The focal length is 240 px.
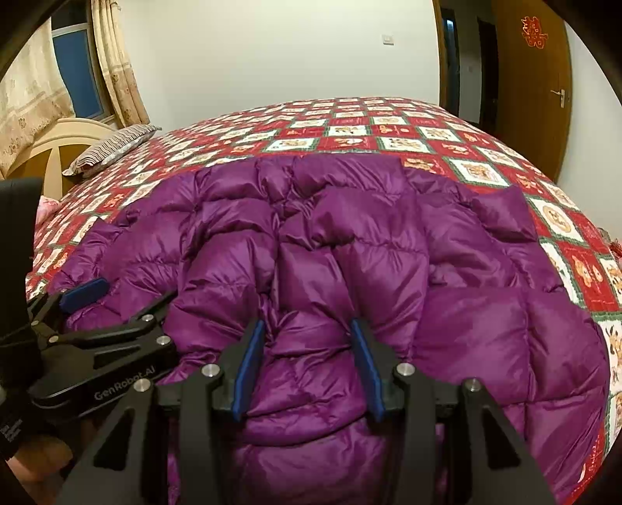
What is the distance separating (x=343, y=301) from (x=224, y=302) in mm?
59

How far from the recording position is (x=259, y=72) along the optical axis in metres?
1.139

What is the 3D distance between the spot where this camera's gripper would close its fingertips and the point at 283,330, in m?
0.020

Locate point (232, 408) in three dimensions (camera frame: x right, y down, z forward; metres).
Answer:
(-0.023, 0.046, 0.065)

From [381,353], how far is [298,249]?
7.1 centimetres

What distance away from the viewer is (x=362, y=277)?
4.46 inches

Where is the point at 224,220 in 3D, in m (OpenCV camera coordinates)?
(-0.051, -0.029, 0.145)

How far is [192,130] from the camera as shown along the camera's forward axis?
2.489 feet

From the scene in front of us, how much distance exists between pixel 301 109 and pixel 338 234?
2.354 ft

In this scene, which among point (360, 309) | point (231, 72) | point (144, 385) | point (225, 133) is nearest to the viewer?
point (144, 385)

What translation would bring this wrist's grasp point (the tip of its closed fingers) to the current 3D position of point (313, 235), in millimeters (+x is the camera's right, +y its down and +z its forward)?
(5, -53, 6)

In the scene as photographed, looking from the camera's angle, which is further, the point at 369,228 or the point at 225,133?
the point at 225,133

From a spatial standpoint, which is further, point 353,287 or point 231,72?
point 231,72

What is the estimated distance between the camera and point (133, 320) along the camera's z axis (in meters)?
0.110

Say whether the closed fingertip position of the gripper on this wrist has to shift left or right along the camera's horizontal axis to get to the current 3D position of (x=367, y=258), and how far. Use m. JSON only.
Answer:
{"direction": "right", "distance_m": 0.031}

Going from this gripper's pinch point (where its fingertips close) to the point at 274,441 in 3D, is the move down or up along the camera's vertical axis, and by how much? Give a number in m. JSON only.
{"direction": "down", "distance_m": 0.035}

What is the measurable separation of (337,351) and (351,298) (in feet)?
0.091

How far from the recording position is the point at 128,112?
1.022m

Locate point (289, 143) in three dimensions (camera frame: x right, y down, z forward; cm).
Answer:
(-2.3, -21.0, 37.1)

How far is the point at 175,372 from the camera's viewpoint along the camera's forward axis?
0.098 metres

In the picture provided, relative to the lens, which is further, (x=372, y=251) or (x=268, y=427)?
(x=372, y=251)

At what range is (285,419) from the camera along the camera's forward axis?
83 mm

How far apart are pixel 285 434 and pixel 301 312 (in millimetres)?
59

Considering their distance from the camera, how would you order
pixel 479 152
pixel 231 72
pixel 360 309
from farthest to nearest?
pixel 231 72, pixel 479 152, pixel 360 309

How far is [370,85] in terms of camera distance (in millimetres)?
1197

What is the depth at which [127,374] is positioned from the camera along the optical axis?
8.2 centimetres

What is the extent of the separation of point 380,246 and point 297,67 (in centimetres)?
159.9
